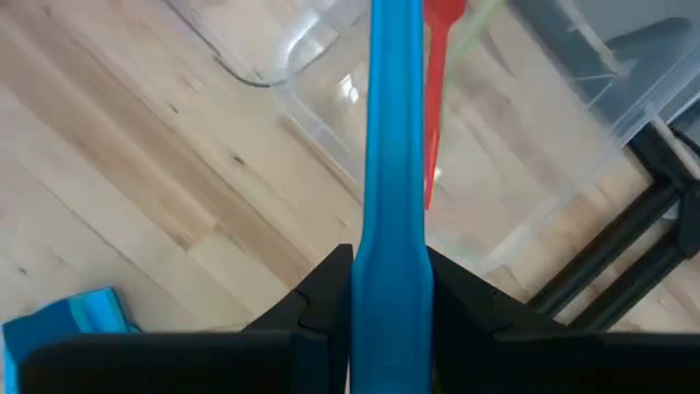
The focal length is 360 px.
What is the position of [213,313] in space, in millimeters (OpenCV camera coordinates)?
(-141, 122, 369)

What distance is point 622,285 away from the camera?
37.8cm

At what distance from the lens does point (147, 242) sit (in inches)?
14.08

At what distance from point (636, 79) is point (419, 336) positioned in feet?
1.373

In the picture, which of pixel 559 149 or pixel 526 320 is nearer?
pixel 526 320

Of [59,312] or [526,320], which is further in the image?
[59,312]

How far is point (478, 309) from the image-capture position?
66 mm

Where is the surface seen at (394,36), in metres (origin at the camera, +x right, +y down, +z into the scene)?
(0.013, -0.045, 0.098)

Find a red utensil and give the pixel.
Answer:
(440, 76)

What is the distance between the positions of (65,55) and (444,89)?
36.8cm

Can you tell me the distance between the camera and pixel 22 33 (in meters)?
0.331

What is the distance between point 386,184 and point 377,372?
0.045m

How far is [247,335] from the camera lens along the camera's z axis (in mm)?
35

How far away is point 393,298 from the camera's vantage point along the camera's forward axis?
0.084 metres

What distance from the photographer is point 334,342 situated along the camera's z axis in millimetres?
62

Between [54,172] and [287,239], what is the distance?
0.782 ft

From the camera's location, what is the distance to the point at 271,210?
1.181 ft
